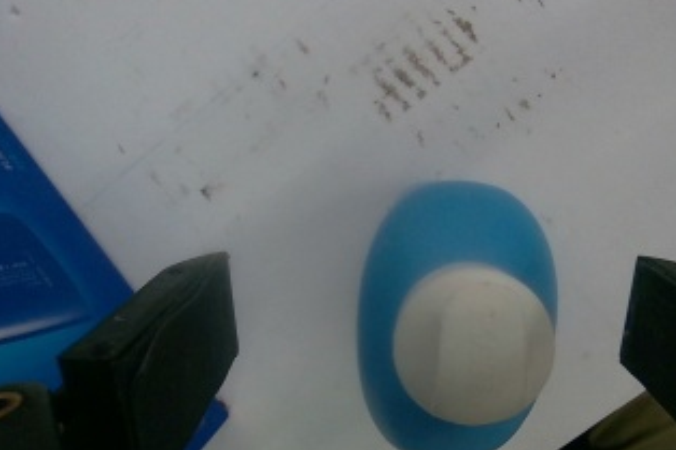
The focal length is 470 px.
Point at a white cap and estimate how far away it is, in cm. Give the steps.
Position in the image: (474, 334)
Edge pixels: (395, 343), (554, 343)
Apparent span = 554 − 395 = 159 px
True span ≈ 3.2 cm
Distance from the camera = focal length × true span / apparent span = 470 × 3.2 / 159 = 9.5 cm
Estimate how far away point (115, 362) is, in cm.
6.2
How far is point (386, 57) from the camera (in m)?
0.271
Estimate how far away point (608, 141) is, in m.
0.271
